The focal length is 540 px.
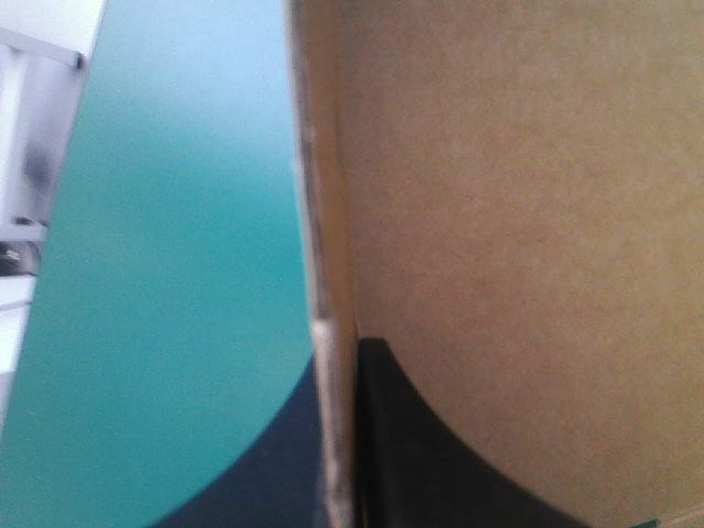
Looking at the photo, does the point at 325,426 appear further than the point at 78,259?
No

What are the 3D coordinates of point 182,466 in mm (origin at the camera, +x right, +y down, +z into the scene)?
(-123, 171, 407)

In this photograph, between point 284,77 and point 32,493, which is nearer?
point 284,77

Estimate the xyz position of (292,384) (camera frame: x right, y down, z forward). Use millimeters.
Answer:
(-36, 96, 354)

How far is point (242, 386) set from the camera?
1.234 feet

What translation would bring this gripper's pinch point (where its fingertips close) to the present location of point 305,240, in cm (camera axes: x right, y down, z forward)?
(-2.9, -2.9, 22.7)

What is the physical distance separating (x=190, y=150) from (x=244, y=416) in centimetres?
19.3

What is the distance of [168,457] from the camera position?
0.415 metres

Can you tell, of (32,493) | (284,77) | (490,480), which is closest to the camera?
(490,480)

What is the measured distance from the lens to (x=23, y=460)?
515 mm

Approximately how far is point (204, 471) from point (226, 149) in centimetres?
23.2

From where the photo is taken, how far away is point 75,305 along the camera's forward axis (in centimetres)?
46.9

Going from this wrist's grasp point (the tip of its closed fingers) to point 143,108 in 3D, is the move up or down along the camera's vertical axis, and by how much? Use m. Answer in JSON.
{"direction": "up", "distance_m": 0.131}

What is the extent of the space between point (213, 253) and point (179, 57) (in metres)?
0.145

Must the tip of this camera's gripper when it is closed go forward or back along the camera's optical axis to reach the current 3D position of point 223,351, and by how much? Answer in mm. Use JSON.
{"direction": "forward", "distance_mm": 265}

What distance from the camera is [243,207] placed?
0.373 m

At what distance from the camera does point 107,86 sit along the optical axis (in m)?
0.439

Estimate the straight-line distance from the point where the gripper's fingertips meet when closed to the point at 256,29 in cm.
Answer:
30.1

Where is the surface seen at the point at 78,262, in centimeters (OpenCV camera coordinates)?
(-22.9, 2.2, 46.6)

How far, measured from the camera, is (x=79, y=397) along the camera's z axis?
469mm

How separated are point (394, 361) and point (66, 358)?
0.459 meters

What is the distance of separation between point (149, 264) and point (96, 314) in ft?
0.255

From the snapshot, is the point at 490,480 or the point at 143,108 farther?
the point at 143,108

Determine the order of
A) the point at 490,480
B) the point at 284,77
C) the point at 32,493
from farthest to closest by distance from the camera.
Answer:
the point at 32,493 → the point at 284,77 → the point at 490,480

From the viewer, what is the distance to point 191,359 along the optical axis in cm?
40.1

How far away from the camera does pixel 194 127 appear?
0.394 metres

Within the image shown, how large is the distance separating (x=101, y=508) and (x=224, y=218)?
278 mm
